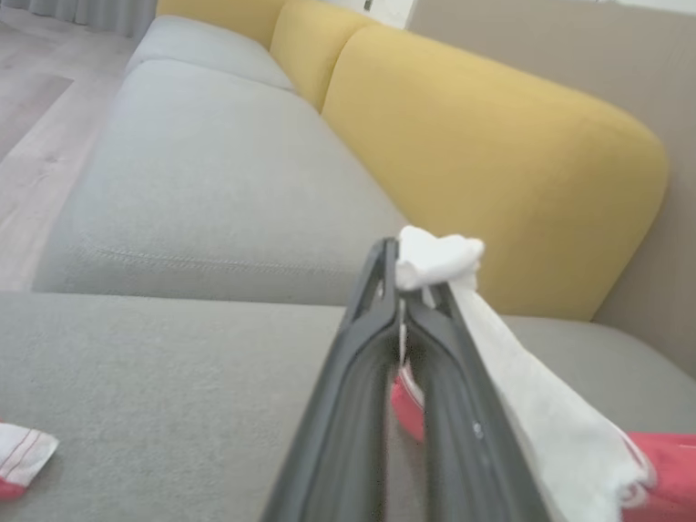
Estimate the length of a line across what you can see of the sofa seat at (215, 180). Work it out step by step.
Actual size ~ 53.9 cm
Endpoints: (83, 174), (380, 188)
Size in pixels = sqrt((380 - 83)**2 + (188 - 174)**2) = 297 px
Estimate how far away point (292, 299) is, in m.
0.607
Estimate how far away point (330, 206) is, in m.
0.766
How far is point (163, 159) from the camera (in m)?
0.708
